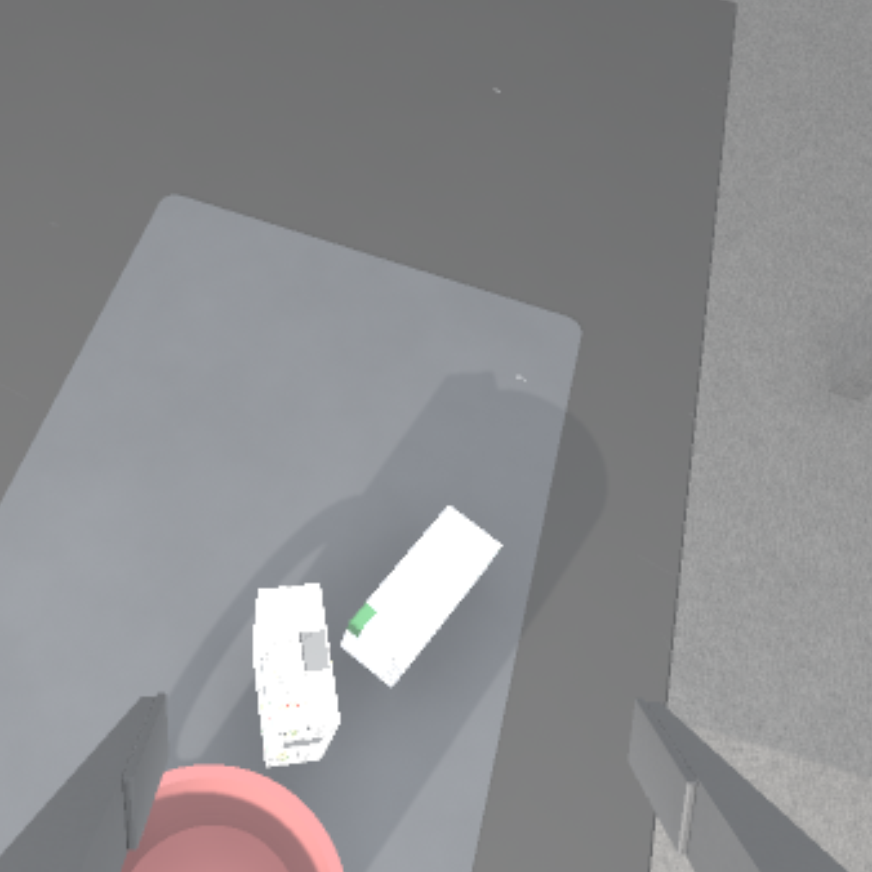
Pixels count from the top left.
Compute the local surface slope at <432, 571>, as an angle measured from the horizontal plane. roughly 0°
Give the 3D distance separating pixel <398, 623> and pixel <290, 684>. roughly 3 inches
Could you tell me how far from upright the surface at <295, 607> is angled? roughly 90°
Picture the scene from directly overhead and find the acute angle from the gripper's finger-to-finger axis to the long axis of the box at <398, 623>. roughly 52°
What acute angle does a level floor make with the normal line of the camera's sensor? roughly 57°
